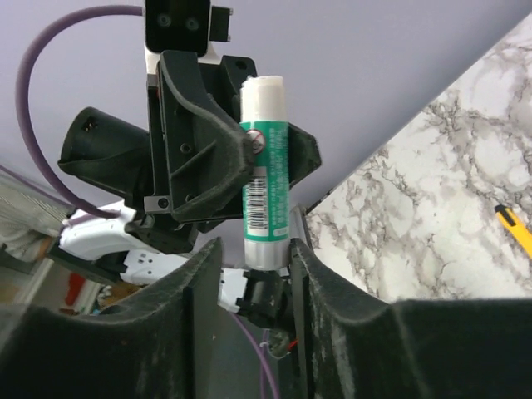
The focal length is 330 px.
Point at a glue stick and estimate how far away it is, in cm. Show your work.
Pixel: (266, 178)
Edge pixels: (263, 77), (268, 270)
Apparent size = √((268 - 263)² + (270 - 77)²) = 193 px
Real size ≈ 7.6 cm
Depth = focal length · real size / apparent size = 330 · 7.6 / 193 = 13.0 cm
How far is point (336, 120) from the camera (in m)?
0.680
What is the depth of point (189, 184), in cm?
18.1
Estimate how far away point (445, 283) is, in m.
0.431
